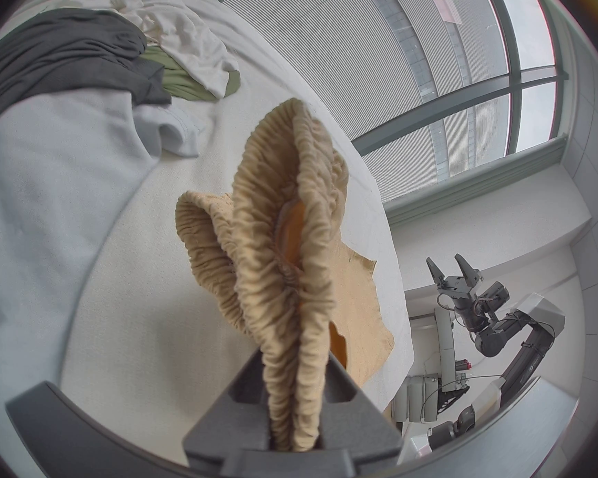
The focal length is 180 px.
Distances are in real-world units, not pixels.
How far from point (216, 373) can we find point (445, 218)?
7.490 ft

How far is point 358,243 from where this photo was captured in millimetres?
467

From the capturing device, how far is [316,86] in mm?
942

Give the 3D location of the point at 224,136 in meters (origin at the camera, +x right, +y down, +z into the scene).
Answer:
(-0.092, -0.131, 0.195)

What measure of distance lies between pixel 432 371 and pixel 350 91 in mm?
3118

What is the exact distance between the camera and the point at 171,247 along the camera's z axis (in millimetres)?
118

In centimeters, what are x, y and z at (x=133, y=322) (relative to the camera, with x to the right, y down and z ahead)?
(-10.7, 5.4, 8.1)

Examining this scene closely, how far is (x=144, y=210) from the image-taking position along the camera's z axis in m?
0.107

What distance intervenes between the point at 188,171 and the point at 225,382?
0.192 m

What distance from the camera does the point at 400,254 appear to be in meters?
1.861

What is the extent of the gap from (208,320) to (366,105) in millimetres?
1501

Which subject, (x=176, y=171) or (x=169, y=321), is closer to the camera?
(x=169, y=321)

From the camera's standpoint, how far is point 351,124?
1.206 meters

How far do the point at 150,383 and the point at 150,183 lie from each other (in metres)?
0.150

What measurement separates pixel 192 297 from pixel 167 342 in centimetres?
3.9

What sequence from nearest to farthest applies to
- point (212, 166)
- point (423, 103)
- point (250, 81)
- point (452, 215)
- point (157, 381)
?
point (157, 381)
point (212, 166)
point (250, 81)
point (423, 103)
point (452, 215)

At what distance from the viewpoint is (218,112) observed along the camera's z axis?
0.648ft

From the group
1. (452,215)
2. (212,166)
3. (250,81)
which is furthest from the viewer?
(452,215)

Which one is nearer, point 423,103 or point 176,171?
point 176,171

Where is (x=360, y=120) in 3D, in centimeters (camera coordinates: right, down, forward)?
(47.0, -89.5, 117.2)

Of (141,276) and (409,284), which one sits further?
(409,284)

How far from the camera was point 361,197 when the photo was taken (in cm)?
69.5

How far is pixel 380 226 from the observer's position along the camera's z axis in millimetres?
864
